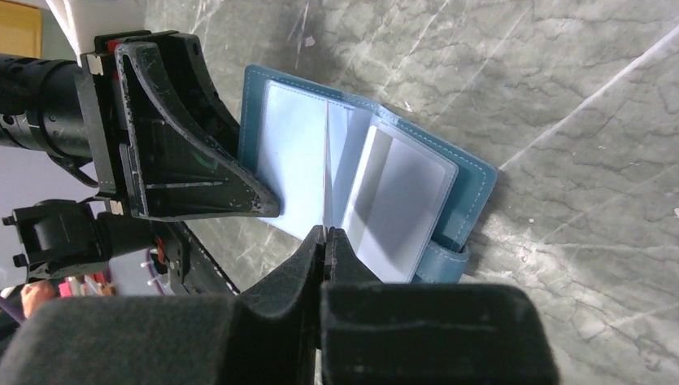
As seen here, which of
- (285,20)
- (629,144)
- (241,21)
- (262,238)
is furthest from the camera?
(262,238)

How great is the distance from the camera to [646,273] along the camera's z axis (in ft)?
0.418

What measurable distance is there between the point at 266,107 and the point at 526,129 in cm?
14.2

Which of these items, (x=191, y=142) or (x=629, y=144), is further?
(x=191, y=142)

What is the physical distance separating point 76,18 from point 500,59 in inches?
8.05

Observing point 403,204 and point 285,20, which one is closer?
point 403,204

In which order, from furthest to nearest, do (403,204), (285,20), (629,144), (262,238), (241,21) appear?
(262,238) > (241,21) > (285,20) > (403,204) > (629,144)

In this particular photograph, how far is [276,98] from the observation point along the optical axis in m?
0.207

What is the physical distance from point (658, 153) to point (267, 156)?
0.188 m

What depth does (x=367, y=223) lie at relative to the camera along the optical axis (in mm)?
200

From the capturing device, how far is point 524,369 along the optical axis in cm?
2.9

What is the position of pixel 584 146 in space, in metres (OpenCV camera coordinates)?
(0.094, -0.018, 0.133)

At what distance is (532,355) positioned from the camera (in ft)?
0.097

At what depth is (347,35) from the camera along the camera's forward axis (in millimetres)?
204

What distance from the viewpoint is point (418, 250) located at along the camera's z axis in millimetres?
176

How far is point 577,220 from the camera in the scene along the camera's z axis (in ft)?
0.458

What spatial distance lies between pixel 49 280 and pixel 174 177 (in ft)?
0.981

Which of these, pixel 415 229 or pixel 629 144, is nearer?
pixel 629 144

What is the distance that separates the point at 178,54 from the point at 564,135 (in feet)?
0.704

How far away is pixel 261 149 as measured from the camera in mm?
225

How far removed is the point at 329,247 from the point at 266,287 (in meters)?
0.035

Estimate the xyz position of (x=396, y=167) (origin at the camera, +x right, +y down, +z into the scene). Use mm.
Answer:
(29, -13, 179)

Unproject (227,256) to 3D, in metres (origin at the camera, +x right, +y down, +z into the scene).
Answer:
(-0.118, 0.067, 0.372)
